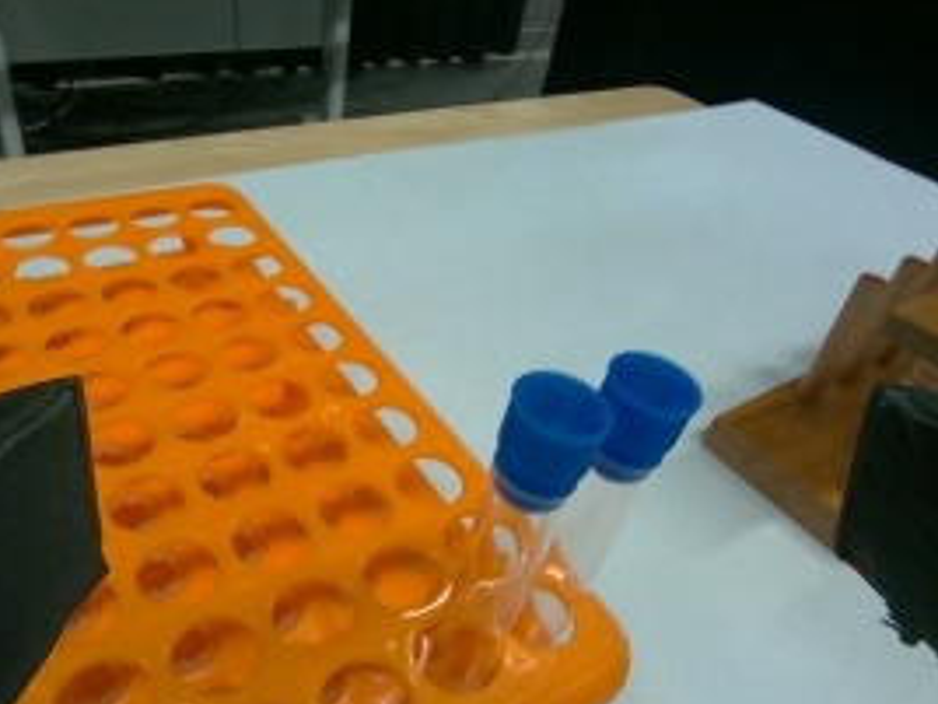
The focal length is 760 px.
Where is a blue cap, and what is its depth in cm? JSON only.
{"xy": [558, 418], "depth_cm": 11.8}
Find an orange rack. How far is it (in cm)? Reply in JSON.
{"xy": [232, 684], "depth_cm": 15.5}
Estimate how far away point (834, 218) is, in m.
0.485
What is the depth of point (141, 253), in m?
0.266
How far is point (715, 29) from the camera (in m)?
1.225
